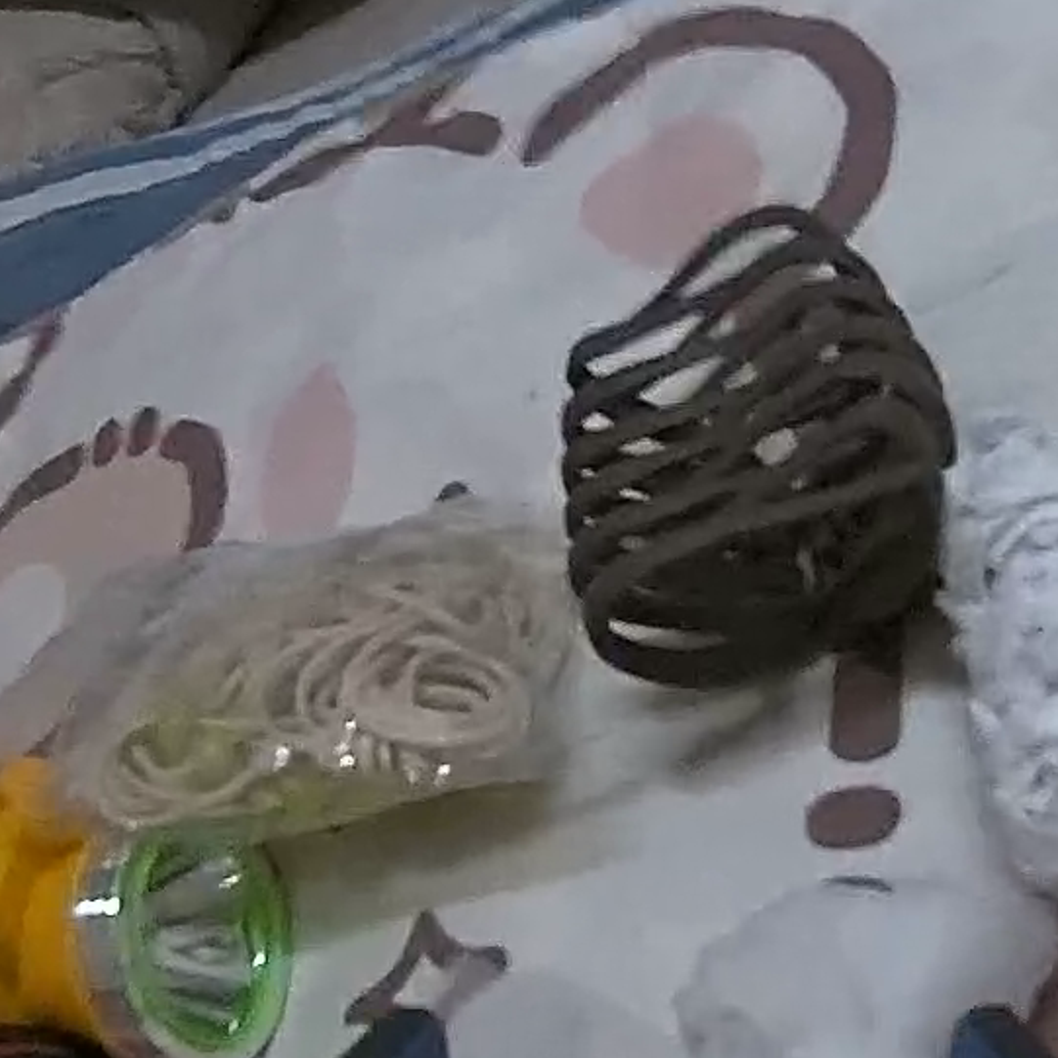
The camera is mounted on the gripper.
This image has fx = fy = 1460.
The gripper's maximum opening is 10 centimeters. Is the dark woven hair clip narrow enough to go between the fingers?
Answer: yes
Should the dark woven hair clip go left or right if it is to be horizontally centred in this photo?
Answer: left
